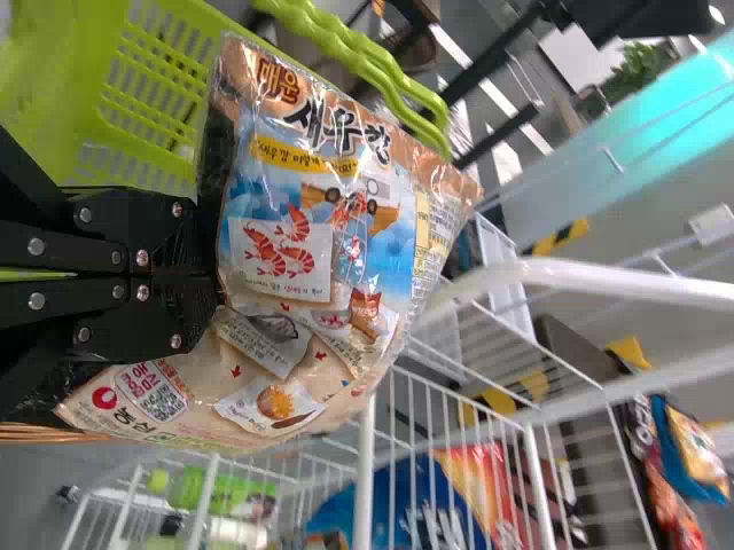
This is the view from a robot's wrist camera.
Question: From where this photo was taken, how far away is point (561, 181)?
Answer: 2136 mm

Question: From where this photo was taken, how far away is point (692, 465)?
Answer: 1171 mm

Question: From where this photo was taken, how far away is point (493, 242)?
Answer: 1957 mm

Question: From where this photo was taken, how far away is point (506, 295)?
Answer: 1761 mm

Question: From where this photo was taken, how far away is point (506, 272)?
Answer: 330 mm

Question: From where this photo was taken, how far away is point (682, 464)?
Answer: 1175 mm

